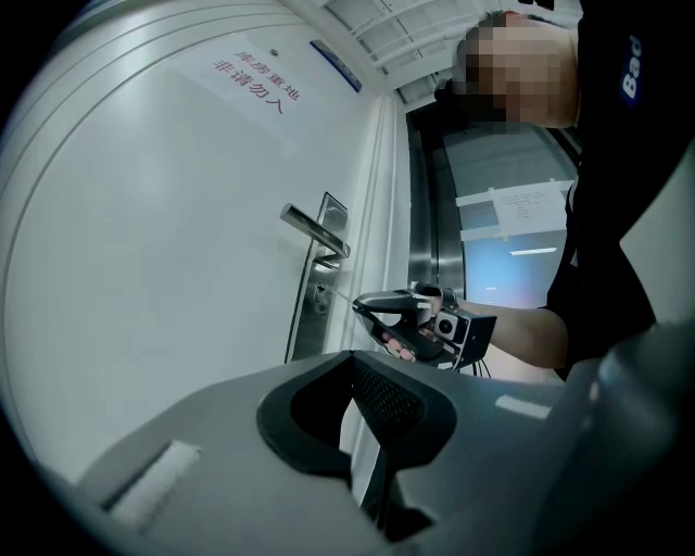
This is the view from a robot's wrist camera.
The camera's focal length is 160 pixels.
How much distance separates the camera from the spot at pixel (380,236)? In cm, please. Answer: Looks like 39.7 cm.
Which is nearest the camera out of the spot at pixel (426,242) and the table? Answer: I don't see any table in this image.
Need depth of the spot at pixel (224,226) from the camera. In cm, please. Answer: The depth is 18.0 cm.
